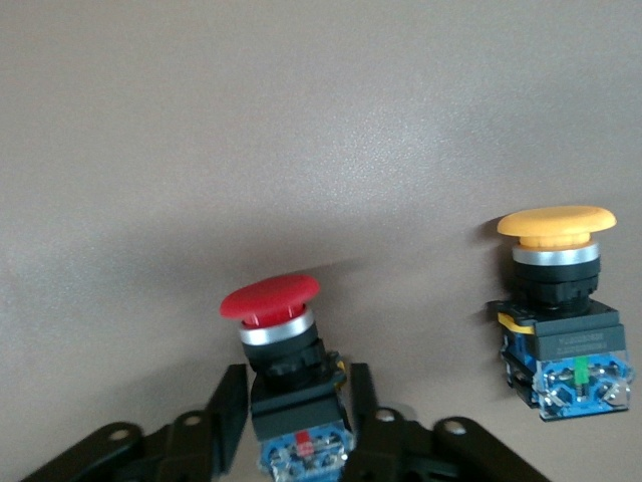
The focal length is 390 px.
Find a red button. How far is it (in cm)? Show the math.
Location: (271, 301)
Opposite edges: (225, 317), (319, 286)
Size in pixels = √((319 - 225)² + (317 - 286)²) = 99 px
Physical size ≈ 3.7 cm
Depth = focal length × physical size / size in pixels = 390 × 3.7 / 99 = 14.6 cm
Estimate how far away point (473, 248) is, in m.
0.17
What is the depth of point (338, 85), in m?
0.16
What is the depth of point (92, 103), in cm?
16.0
